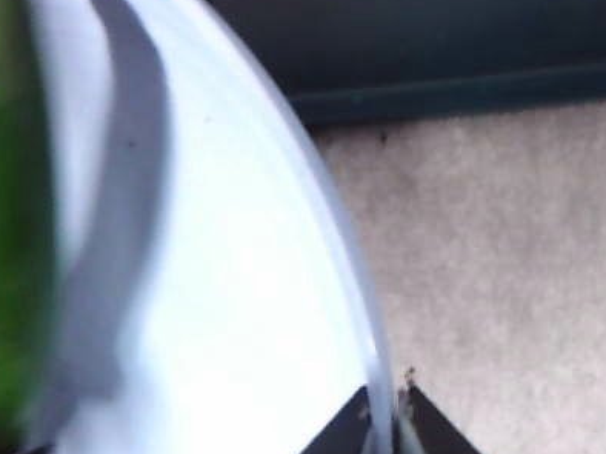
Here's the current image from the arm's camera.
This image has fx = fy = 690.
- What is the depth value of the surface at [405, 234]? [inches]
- Around 10 inches.
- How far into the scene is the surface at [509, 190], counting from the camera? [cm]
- I'd estimate 23 centimetres.
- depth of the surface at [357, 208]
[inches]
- Looks like 10 inches.
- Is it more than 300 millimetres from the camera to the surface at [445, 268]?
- No.
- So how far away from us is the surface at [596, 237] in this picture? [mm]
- It's 217 millimetres away.
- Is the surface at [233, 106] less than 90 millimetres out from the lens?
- No.
